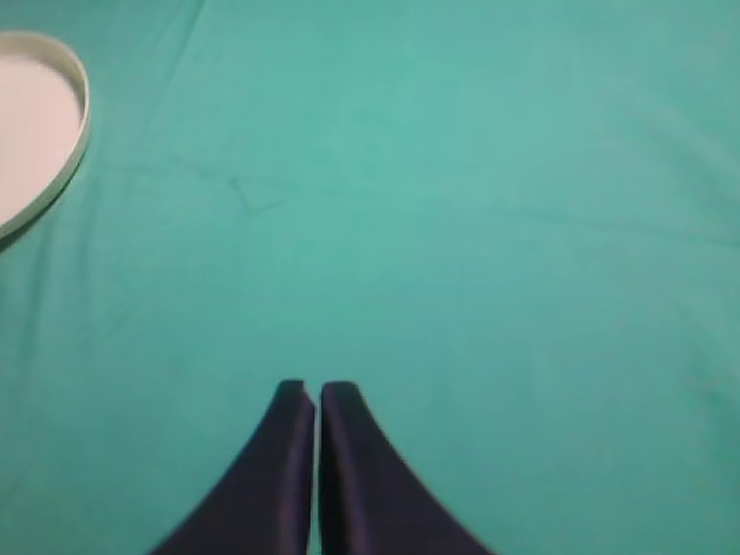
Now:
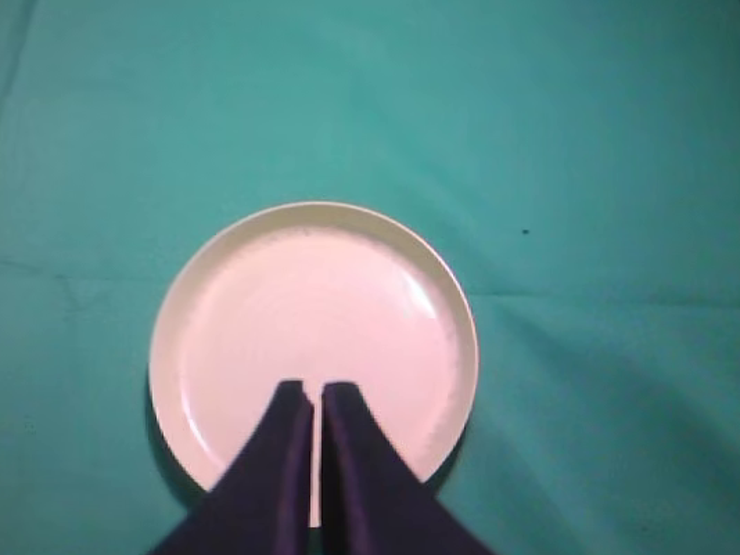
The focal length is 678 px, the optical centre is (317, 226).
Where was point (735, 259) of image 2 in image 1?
out of view
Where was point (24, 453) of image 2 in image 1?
[174, 353]
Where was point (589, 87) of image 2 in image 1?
out of view
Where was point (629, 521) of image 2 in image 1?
out of view
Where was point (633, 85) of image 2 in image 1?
out of view
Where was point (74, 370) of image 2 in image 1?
[233, 276]
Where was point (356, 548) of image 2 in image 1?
on the gripper
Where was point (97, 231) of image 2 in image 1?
[271, 138]
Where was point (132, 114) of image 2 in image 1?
[320, 22]
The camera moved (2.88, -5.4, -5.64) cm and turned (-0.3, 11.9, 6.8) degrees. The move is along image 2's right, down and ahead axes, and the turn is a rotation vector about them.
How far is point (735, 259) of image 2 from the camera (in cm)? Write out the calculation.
Same point in image 1: out of view, so can't triangulate
Estimated depth ≈ 41.6 cm
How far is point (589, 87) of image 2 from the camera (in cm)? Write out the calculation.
Same point in image 1: out of view, so can't triangulate
Estimated depth ≈ 48.7 cm
